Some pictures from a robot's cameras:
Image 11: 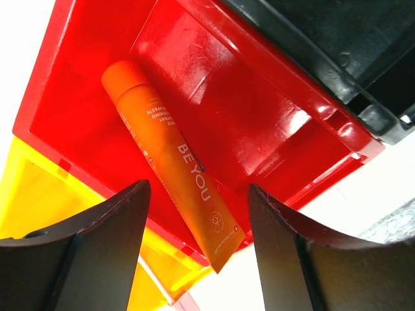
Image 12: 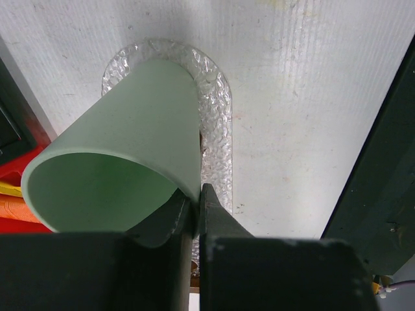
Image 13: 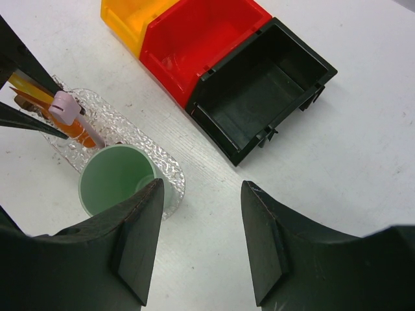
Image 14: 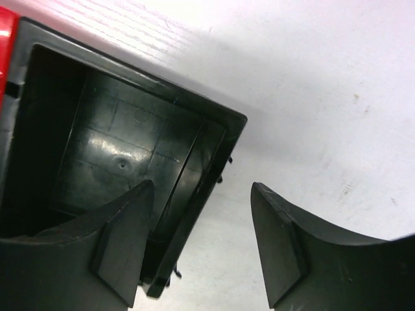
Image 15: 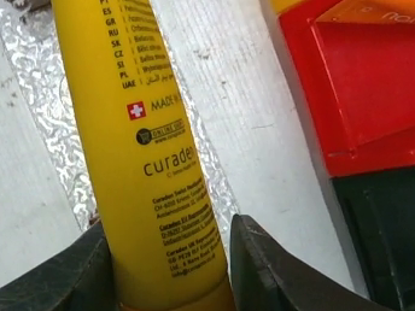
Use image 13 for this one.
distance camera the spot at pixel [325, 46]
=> 0.427 m
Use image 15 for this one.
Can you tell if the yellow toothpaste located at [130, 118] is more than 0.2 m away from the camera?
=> No
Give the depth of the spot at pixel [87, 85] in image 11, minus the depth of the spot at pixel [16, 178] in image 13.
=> -0.268 m
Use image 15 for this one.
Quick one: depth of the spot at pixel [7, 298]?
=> 0.079 m
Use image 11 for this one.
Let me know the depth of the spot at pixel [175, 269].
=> 0.237 m
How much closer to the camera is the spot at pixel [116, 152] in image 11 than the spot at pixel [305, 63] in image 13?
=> 0.183 m
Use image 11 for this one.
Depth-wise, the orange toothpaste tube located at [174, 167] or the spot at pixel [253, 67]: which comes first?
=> The spot at pixel [253, 67]
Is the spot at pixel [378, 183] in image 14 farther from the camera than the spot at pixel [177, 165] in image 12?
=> Yes
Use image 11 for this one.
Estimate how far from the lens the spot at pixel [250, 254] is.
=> 0.258 m
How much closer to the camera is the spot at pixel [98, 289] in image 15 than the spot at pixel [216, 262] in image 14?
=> 0.175 m
